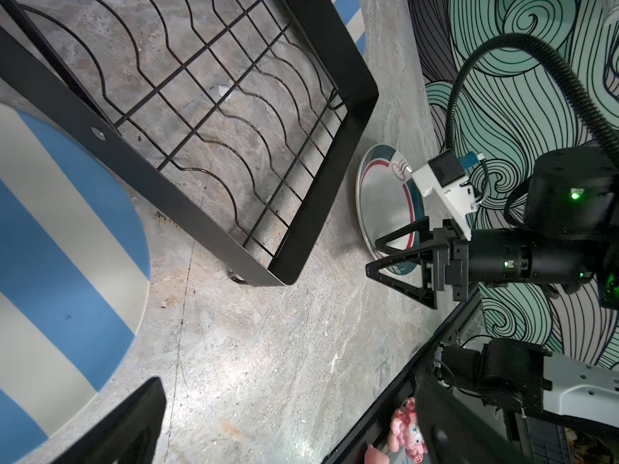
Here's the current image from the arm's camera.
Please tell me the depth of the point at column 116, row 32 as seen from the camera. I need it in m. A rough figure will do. 0.20m
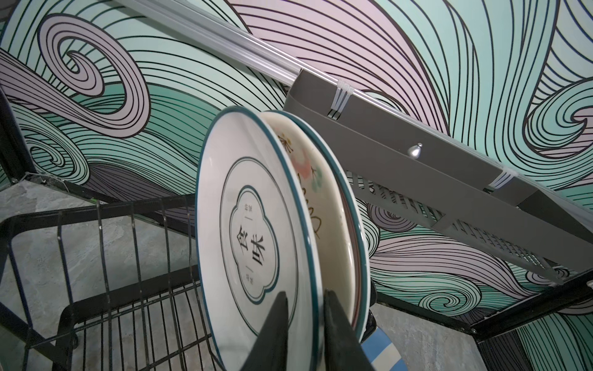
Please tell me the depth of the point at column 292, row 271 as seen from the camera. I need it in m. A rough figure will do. 0.11m
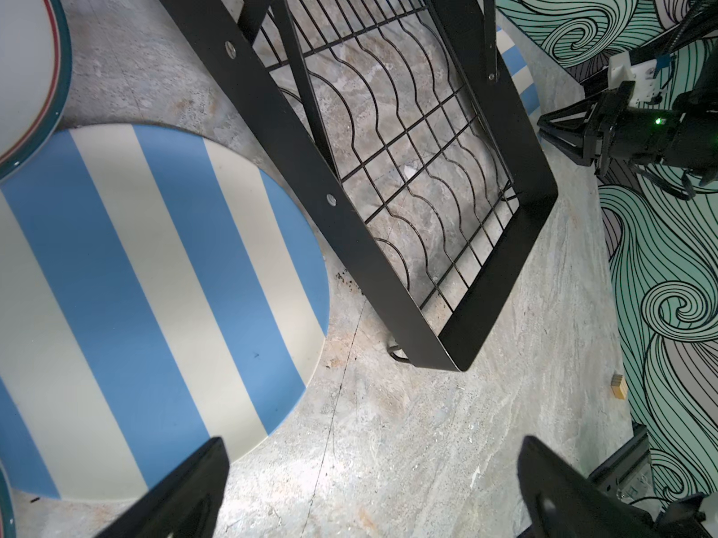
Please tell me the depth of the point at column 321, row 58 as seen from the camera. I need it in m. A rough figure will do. 0.26m
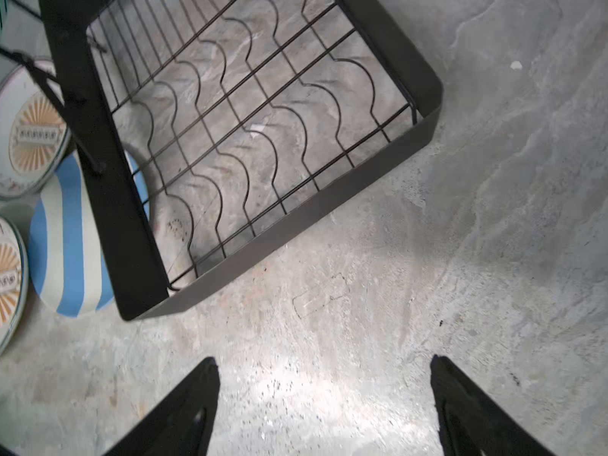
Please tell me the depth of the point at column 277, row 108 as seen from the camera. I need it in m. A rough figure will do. 0.25m
